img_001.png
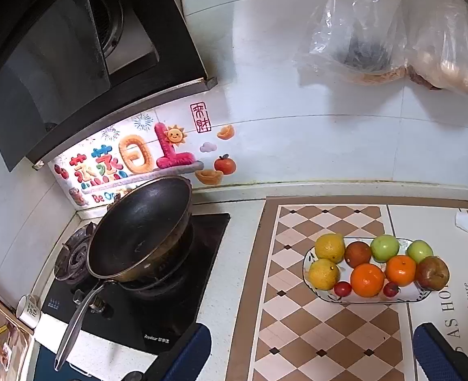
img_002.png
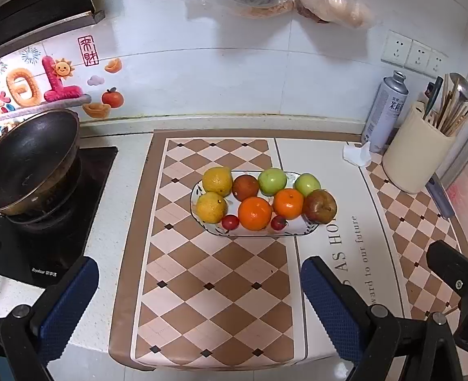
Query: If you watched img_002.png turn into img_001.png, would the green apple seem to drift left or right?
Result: right
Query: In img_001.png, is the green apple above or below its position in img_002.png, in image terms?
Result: below
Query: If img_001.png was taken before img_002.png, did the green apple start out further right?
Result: yes
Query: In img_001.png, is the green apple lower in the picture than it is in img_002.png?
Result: yes
